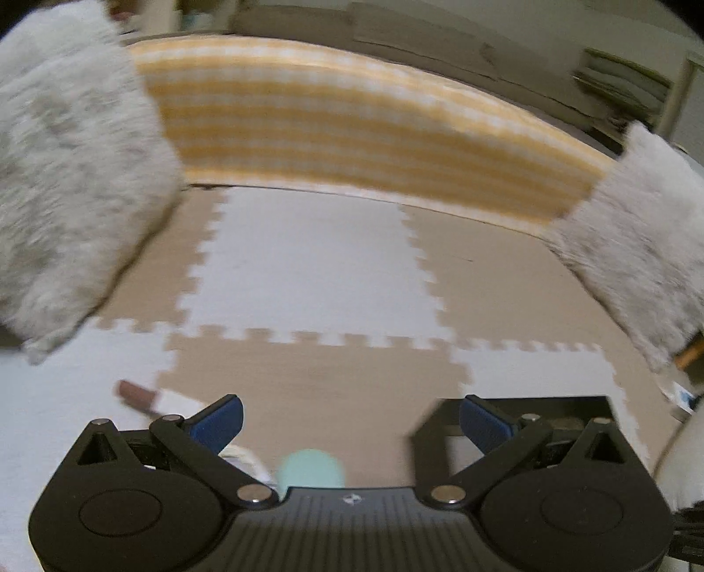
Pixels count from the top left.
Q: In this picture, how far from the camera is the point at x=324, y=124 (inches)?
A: The camera is 15.7 in from the point at x=324, y=124.
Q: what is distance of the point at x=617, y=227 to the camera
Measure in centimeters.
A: About 42.4 cm from the camera.
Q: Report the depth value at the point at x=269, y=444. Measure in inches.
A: Roughly 9.4 in from the viewpoint.
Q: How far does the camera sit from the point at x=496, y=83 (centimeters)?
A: Depth: 116.5 cm.
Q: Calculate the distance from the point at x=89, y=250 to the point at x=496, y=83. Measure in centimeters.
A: Approximately 172.0 cm.
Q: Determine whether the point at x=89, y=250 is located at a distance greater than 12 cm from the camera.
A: yes
